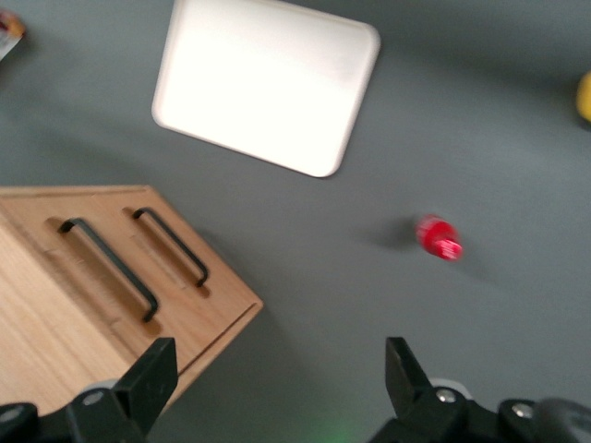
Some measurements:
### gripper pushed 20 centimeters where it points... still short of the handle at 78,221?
Yes

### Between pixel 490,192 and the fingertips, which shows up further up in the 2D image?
Pixel 490,192

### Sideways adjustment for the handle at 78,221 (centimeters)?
Left by 27.9 centimeters

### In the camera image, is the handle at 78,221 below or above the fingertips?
Above

